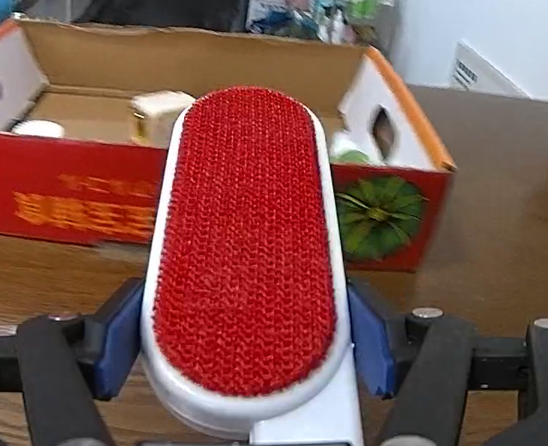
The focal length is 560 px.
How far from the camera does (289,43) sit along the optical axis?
47.0 centimetres

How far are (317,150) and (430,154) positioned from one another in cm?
16.3

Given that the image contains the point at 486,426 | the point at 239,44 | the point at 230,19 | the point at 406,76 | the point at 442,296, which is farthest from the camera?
the point at 406,76

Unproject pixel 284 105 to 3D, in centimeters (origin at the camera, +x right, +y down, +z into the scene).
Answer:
(0.4, -4.2, 19.6)

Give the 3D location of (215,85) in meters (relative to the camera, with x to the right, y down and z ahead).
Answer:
(-0.053, -0.122, 0.490)

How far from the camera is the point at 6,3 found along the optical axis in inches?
17.78

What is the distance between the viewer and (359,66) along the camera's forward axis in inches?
19.05

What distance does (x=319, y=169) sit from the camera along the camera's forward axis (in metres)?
0.172

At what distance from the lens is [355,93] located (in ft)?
1.602

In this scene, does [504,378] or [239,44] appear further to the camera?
[239,44]

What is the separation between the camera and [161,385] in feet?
0.392

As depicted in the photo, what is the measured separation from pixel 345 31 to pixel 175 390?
2.032 m

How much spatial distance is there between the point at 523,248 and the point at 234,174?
27.8 cm

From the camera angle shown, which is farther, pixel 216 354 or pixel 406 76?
pixel 406 76

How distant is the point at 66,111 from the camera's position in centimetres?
45.4

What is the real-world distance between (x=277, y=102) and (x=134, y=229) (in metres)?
0.143

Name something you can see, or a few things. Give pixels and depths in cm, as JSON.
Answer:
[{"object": "open red cardboard box", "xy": [10, 192], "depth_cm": 28.9}]

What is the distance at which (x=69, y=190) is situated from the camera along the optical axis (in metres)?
0.289
